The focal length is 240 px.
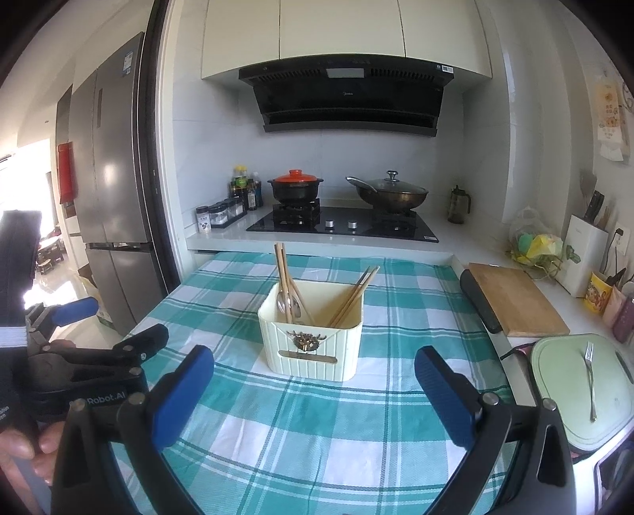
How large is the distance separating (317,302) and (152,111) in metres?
0.905

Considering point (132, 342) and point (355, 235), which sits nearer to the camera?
point (132, 342)

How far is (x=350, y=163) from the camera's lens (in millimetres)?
1196

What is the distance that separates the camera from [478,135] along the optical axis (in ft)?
2.610

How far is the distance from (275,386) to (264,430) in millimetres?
89

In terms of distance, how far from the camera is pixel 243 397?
1.189ft

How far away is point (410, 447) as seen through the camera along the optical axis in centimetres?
26.9

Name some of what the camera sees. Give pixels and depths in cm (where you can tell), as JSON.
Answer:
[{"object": "cream utensil holder", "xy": [313, 337], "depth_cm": 34.9}, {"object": "green checked tablecloth", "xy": [317, 428], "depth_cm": 31.4}, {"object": "pale green board", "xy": [571, 396]}, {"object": "metal fork", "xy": [591, 380]}, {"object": "wooden cutting board", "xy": [515, 297], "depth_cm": 44.5}]

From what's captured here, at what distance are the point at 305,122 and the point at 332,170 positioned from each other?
307 mm

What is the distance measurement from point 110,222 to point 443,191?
1.778 m

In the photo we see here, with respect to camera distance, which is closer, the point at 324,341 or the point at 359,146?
the point at 324,341

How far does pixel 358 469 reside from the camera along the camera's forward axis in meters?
0.249

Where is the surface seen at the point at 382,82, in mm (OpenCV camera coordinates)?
(308, -851, 797)

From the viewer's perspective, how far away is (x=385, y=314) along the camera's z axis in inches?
21.82

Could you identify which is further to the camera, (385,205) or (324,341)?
(385,205)

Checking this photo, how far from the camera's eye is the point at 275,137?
1191mm

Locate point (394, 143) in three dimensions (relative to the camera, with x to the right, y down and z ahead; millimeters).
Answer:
(427, -686, 1093)

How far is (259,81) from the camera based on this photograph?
2.698 ft
